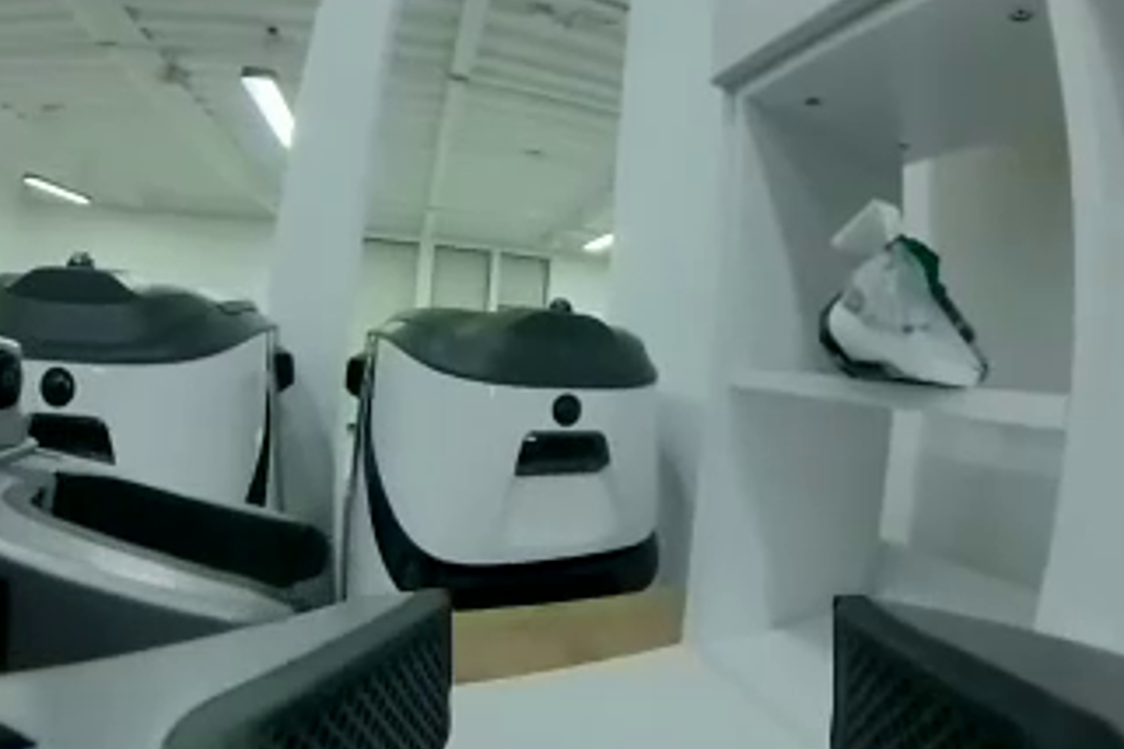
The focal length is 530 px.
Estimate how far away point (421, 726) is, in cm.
7.6
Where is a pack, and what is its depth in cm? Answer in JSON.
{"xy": [898, 320], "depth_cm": 25.8}
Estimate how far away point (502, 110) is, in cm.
298.2
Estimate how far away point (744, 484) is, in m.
0.427
